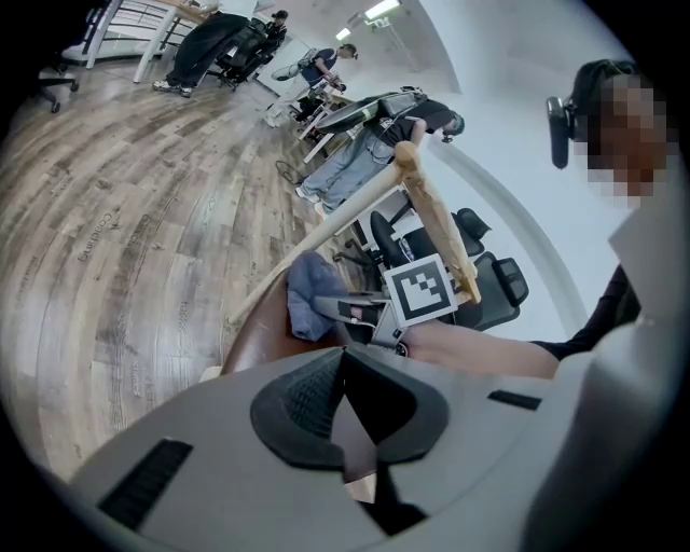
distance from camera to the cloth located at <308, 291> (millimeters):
255
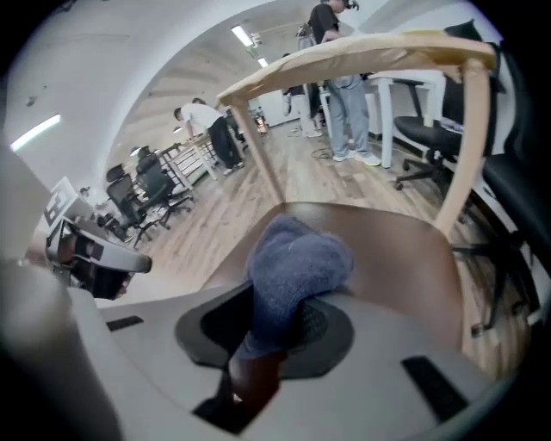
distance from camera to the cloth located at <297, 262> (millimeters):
80
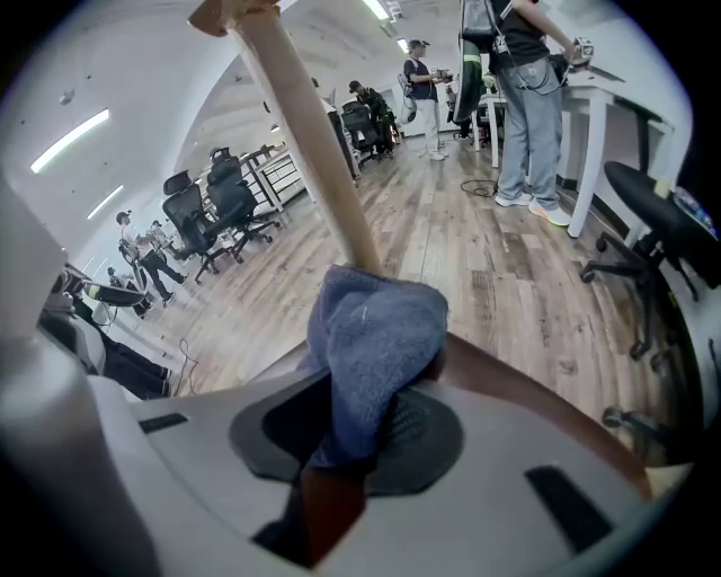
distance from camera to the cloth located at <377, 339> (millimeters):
87
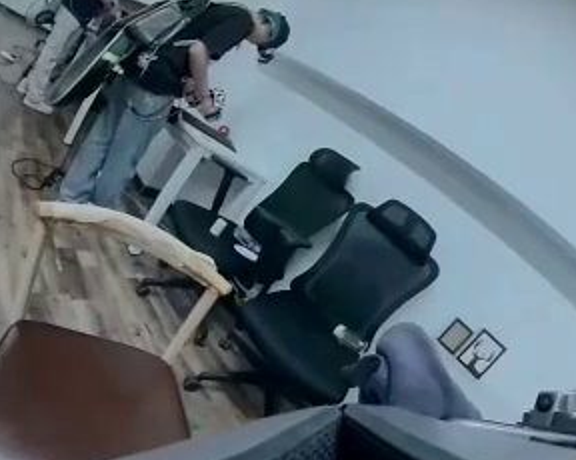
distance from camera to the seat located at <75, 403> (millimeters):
451
